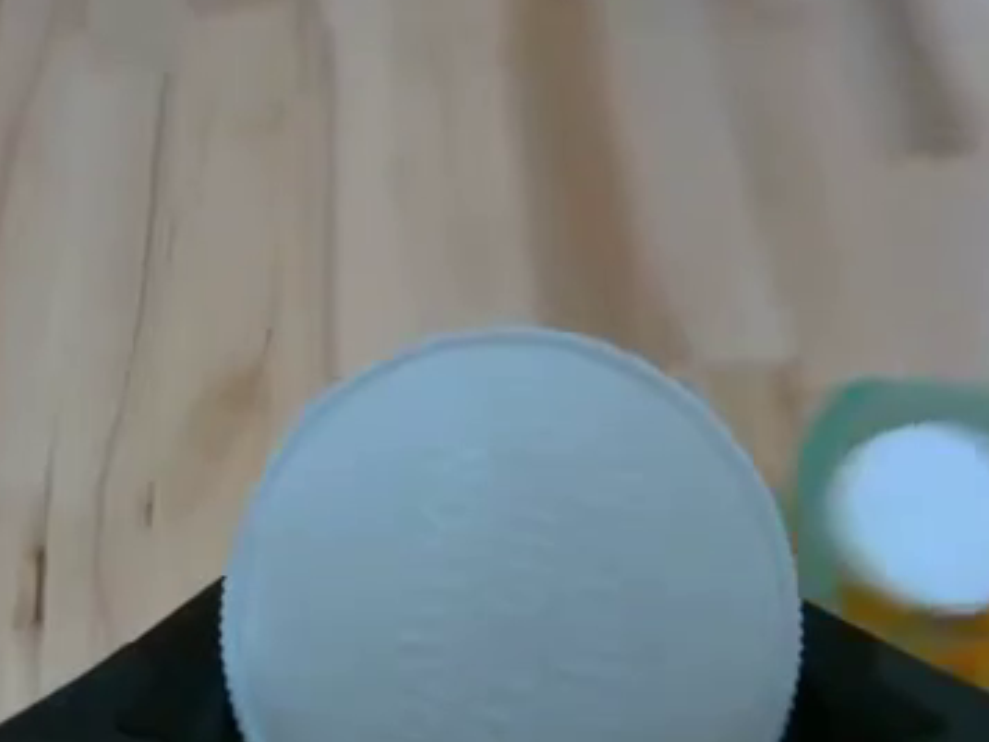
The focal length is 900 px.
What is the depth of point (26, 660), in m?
0.277
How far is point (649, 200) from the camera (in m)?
0.329
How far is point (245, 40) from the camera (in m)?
0.374
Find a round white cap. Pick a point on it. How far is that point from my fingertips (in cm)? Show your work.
Where the fingertips would meet: pixel (489, 576), depth ≈ 11.0 cm
Round white cap: pixel (932, 524), depth ≈ 20.6 cm
Forward = object depth − fingertip depth = 20.6 − 11.0 = 9.6 cm
Right of the fingertips ≈ 11.2 cm
Down from the fingertips ≈ 0.5 cm
Distance = √(forward² + right² + down²) = √(9.6² + 11.2² + 0.5²) = 14.8 cm
